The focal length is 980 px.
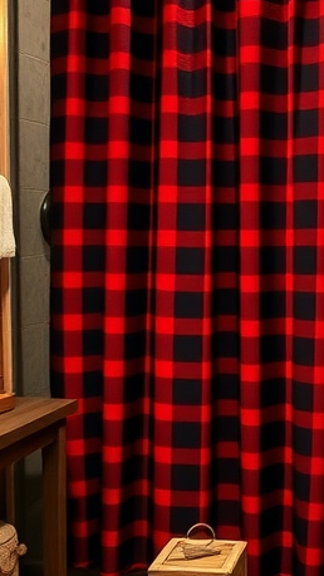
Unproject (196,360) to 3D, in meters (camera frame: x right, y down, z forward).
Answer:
(0.10, 0.20, 2.73)

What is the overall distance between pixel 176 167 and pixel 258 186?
24 centimetres

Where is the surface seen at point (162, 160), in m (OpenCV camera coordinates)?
(0.00, -0.36, 2.74)

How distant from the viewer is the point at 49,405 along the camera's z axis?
258 centimetres

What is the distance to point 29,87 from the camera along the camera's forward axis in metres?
3.03

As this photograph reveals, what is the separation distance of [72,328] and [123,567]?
0.72 meters

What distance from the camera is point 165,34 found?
274cm

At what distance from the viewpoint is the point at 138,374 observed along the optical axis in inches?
113

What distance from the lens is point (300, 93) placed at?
2656 millimetres

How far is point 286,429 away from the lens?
273 cm

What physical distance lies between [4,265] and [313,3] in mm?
1120

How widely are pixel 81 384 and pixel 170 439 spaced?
306 mm

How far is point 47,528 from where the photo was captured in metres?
2.58

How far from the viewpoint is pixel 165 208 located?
2745 millimetres

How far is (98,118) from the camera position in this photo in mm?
2836

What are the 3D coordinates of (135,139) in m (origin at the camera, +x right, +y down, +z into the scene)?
(-0.08, -0.42, 2.81)

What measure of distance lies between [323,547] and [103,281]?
0.97m

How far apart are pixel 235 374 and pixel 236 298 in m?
0.22
